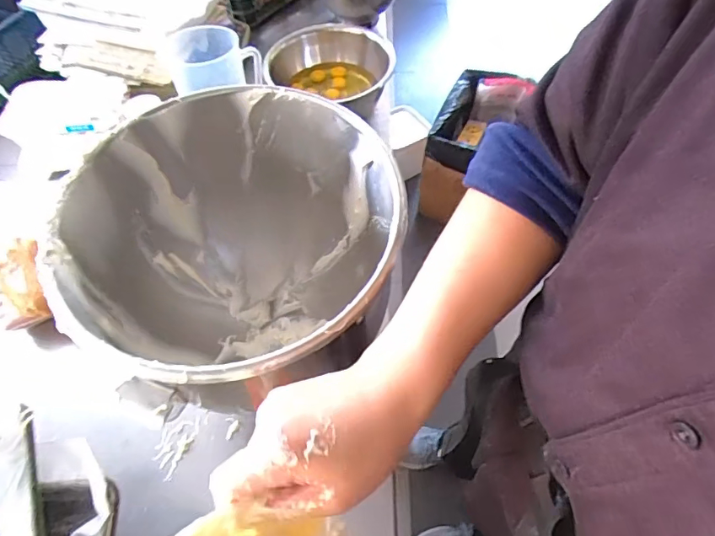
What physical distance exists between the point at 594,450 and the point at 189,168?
1.897 feet

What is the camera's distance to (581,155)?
312 millimetres

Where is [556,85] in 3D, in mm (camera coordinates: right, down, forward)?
(139, -127, 332)

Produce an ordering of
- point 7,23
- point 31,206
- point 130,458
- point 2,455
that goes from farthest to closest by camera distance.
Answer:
point 7,23, point 31,206, point 130,458, point 2,455

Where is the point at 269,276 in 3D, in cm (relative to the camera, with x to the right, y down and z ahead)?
(-14.3, 1.4, 77.7)

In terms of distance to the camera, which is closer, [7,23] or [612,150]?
[612,150]

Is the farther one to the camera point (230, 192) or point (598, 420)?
point (230, 192)

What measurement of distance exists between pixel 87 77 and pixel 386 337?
919mm

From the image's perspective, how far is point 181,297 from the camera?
0.70 metres

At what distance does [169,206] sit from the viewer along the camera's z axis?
664mm

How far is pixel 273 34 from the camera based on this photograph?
1.28 metres

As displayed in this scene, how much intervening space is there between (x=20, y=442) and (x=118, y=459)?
186 millimetres

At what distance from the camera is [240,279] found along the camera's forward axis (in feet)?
2.50

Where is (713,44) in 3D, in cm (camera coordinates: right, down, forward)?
(14.6, -9.2, 19.6)

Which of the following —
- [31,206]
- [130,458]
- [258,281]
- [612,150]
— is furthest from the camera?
[31,206]

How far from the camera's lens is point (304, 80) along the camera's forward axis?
1096 mm

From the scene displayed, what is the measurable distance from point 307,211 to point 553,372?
50.7 centimetres

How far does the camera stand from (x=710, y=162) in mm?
191

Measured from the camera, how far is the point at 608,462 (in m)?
0.23

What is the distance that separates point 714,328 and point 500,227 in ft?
0.59

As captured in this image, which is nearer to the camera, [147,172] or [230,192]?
[147,172]

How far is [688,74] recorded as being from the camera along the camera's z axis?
206mm

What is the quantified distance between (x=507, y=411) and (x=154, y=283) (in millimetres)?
501
